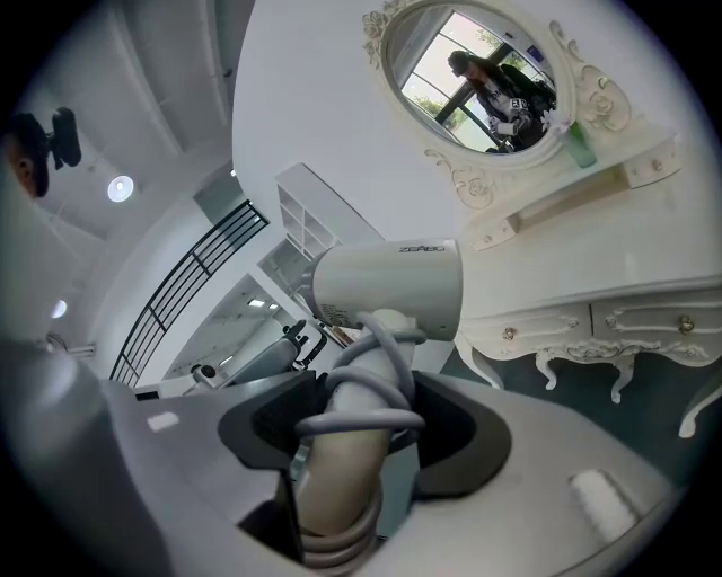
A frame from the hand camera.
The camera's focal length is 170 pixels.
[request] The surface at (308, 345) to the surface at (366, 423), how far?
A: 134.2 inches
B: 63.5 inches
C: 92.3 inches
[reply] C
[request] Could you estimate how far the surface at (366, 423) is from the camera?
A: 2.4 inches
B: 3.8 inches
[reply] A
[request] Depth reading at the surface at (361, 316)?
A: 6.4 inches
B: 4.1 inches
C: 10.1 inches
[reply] B
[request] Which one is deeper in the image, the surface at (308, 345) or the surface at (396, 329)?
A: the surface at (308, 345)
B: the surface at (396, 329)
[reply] A
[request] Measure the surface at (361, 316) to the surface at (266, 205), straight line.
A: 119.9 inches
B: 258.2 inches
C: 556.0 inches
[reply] A
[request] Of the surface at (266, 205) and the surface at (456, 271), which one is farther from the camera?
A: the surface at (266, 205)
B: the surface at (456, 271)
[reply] A
